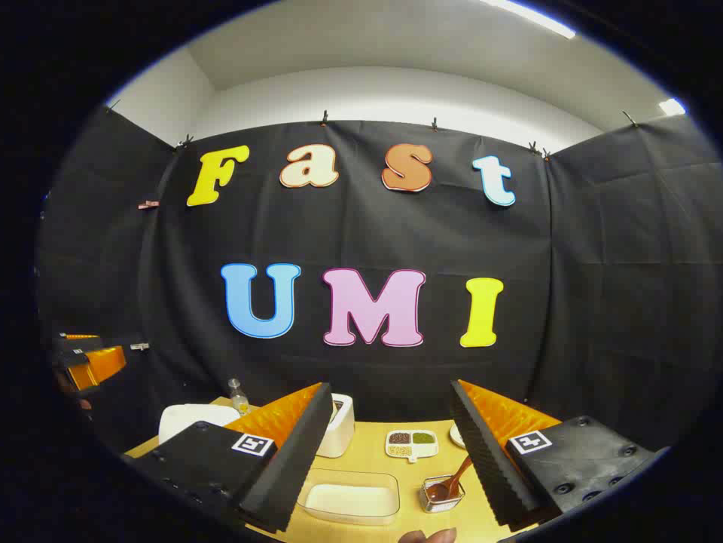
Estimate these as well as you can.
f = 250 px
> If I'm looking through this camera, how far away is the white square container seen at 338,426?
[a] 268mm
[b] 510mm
b
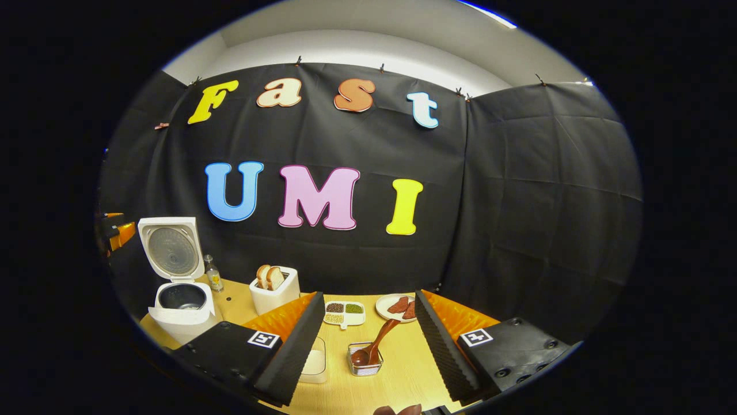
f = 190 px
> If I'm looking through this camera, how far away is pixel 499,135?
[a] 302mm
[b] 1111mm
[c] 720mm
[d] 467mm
c
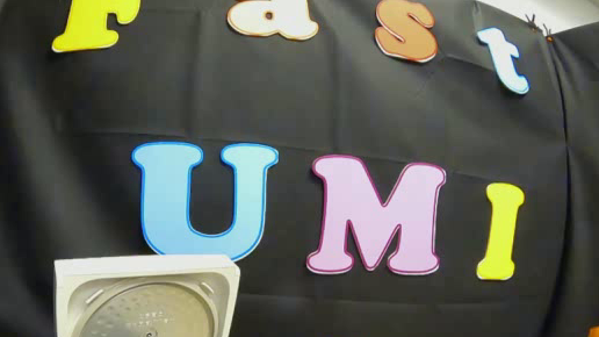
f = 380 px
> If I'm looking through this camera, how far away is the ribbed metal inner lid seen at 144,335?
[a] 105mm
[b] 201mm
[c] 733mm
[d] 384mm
d
